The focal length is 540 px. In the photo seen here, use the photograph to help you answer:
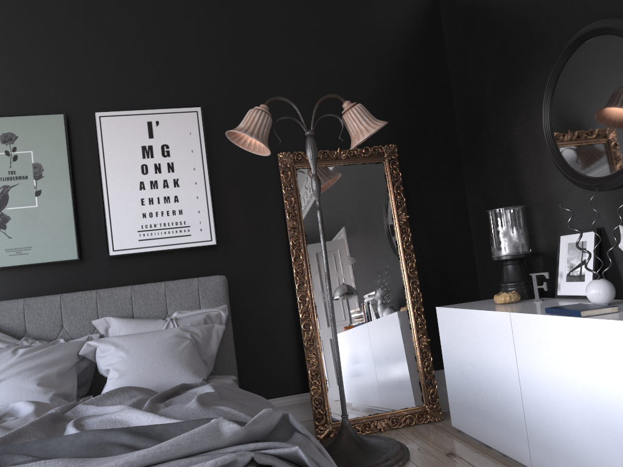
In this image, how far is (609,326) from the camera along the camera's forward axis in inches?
88.0

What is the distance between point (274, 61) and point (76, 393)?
2.83 m

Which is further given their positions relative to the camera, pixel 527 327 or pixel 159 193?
pixel 159 193

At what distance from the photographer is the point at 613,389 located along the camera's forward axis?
2.25 meters

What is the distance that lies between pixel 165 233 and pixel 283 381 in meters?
1.42

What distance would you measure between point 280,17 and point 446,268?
2.44m

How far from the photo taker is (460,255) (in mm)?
4491

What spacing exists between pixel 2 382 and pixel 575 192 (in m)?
3.52

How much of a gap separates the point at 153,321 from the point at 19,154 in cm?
152

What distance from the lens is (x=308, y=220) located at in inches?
164

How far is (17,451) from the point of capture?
192 cm

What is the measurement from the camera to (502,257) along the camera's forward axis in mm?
3601

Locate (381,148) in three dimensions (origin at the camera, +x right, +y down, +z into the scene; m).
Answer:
(0.57, -0.78, 4.39)

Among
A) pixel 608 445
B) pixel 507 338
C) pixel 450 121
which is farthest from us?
pixel 450 121

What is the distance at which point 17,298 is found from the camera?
148 inches

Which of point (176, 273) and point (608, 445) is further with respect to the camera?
point (176, 273)

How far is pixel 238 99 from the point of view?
13.8ft

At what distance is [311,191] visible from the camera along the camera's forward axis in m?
4.21

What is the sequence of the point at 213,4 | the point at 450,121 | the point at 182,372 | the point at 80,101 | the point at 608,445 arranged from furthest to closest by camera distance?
the point at 450,121, the point at 213,4, the point at 80,101, the point at 182,372, the point at 608,445

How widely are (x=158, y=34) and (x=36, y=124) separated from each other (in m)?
1.12

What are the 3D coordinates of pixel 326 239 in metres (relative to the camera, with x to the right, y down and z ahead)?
(0.12, -0.04, 4.17)

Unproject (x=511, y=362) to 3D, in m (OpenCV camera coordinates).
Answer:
(1.10, 0.65, 2.97)

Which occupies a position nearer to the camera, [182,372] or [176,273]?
[182,372]
